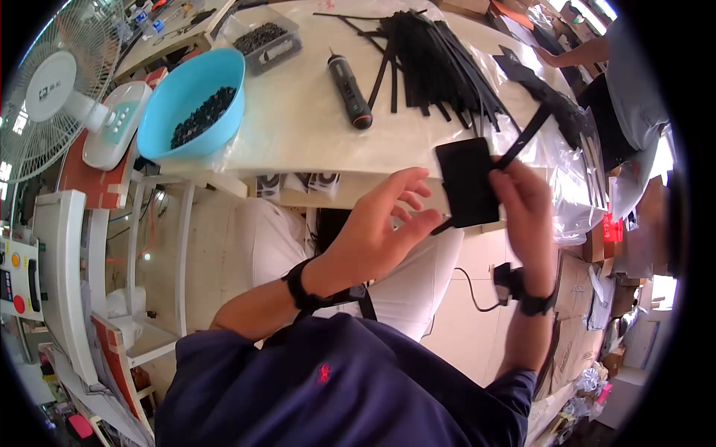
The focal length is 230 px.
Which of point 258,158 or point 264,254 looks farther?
point 264,254

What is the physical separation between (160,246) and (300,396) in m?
1.495

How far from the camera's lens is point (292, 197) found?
0.702 meters

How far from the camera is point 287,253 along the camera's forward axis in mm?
567

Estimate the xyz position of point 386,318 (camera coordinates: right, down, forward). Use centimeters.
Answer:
(12.4, 22.6, 49.1)

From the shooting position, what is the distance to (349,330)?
335mm

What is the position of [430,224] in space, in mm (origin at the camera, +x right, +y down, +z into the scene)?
(89, 2, 198)

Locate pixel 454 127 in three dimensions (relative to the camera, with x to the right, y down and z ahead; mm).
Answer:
(217, -169, 344)

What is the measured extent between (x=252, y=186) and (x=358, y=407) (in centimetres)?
72.3

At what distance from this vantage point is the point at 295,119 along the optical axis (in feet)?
1.161

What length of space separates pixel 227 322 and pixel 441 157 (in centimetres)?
36.9

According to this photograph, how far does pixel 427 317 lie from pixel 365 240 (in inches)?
16.51

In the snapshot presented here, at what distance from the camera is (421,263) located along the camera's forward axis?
53.2 cm

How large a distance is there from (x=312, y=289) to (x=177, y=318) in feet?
3.557

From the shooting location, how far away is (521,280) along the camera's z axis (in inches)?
8.26

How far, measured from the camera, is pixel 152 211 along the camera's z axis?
1.147 meters

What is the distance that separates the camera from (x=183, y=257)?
917mm

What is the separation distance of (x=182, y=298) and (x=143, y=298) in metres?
0.514

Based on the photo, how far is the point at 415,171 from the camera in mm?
234
